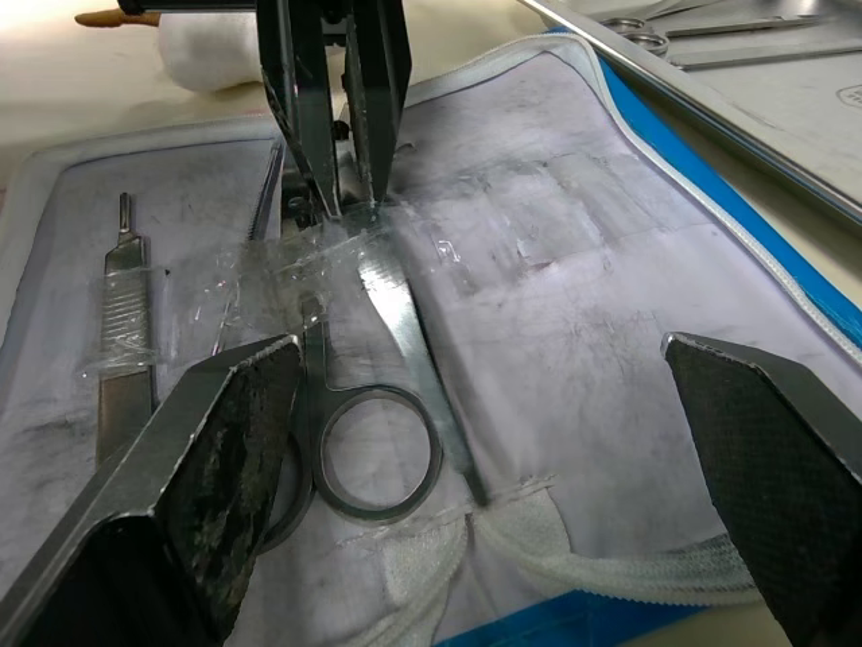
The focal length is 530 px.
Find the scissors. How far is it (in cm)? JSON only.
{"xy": [321, 405], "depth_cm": 10.1}
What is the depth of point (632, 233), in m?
0.12
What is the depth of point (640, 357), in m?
0.10
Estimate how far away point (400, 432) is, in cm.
10.0
